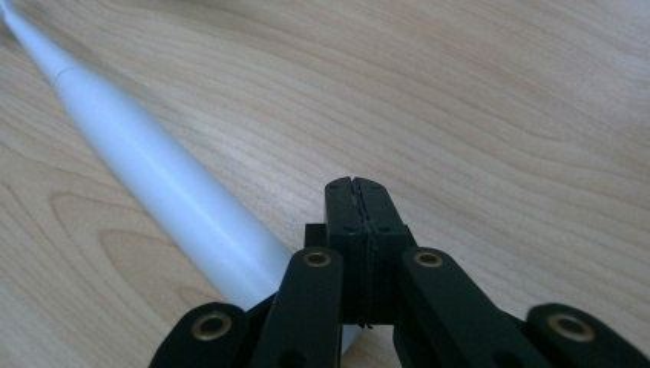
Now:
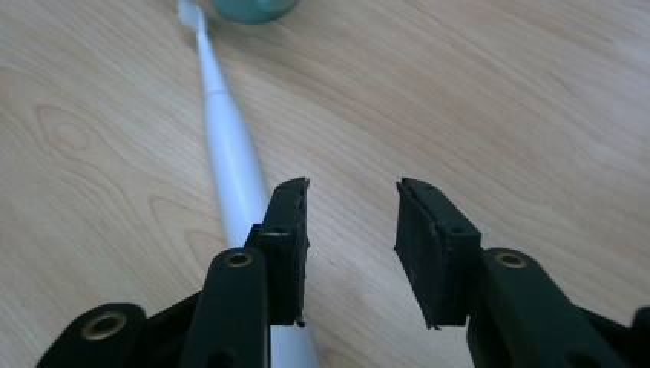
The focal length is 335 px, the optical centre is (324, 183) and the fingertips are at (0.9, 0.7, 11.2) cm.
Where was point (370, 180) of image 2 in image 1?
[337, 136]
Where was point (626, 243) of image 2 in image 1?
out of view
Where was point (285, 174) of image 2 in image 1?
[226, 142]
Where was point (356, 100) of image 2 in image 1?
[311, 40]
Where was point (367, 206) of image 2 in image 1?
[336, 170]
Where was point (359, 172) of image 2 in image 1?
[322, 128]
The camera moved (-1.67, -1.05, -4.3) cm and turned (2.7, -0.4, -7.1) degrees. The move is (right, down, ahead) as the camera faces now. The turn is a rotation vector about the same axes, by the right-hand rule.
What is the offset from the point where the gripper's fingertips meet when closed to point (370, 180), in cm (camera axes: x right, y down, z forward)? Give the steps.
Same point in image 1: (337, 136)
Lens distortion: small
Without the rotation = (337, 136) rotated by (-2.7, 0.4, 7.1) degrees = (344, 154)
Parallax in x = 344 - 370 = -26 px
Pixels from centre = 344 - 324 = 20 px
Depth = (focal length * move right - pixels from centre * move ahead) / parallax = (335 * (-1.67) - 20 * (-4.3)) / (-26) = (-559.45 - (-86)) / (-26) = -473.45 / (-26) = 18.2 cm
Right of the camera = (x - centre x) * depth / focal length = (370 - 324) * 18.2 / 335 = 2.5 cm
Down from the camera = (y - centre y) * depth / focal length = (180 - 183) * 18.2 / 335 = -0.2 cm
From the fingertips = (right, down, depth) - fingertips = (2.5, -0.2, 18.2) - (0.9, 0.7, 11.2) = (1.6, -0.9, 7.0) cm
Would the fingertips close on that exact spot? no
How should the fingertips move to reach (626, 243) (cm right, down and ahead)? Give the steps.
Same point in image 1: out of view, so can't triangulate
Estimated depth: about 17.5 cm
Right of the camera: about 16.0 cm
Down from the camera: about 3.1 cm
From the fingertips = (right, down, depth) - fingertips = (16.0, 3.1, 17.5) - (0.9, 0.7, 11.2) = (15.1, 2.4, 6.3) cm
Would the fingertips close on that exact spot? no
